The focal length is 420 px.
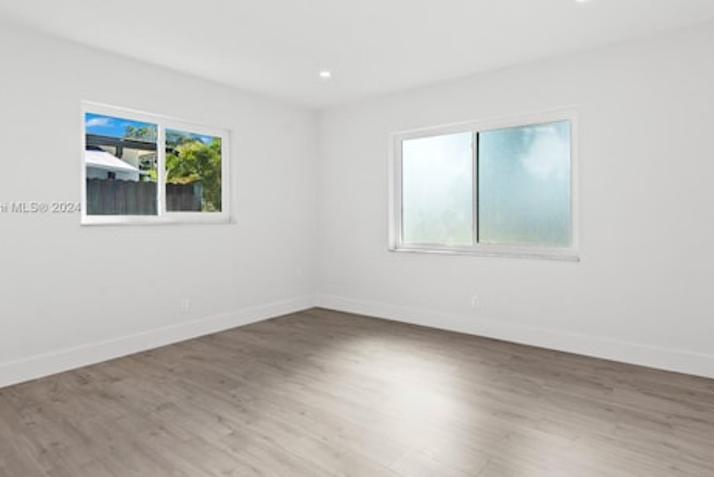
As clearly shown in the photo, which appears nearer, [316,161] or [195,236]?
[195,236]

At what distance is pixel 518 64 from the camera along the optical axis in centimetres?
384

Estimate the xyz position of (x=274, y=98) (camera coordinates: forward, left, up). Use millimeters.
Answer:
(5030, 980, 1710)

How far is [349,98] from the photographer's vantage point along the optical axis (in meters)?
5.08

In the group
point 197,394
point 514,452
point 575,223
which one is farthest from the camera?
point 575,223

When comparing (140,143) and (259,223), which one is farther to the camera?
(259,223)

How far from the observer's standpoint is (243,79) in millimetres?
4361

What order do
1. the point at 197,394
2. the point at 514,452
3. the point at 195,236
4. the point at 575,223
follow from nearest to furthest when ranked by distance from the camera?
the point at 514,452 → the point at 197,394 → the point at 575,223 → the point at 195,236

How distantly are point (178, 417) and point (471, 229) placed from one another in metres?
3.11

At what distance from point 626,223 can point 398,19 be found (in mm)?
2460

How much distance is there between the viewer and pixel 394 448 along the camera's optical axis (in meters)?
2.30

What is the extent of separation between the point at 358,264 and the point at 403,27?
2.96m

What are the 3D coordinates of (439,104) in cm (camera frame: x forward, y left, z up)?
(447, -91, 148)

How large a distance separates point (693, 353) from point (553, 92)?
239 cm

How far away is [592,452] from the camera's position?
218 cm

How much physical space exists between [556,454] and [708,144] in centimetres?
252

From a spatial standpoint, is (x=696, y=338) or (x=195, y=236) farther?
(x=195, y=236)

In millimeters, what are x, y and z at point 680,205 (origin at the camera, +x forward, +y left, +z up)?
(3099, -2498, 262)

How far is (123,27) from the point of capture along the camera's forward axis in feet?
10.3

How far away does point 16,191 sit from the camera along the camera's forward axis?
325cm

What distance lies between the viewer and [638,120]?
324 centimetres

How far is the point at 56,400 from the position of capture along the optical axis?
3.01 m

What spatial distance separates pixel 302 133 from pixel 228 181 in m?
1.26
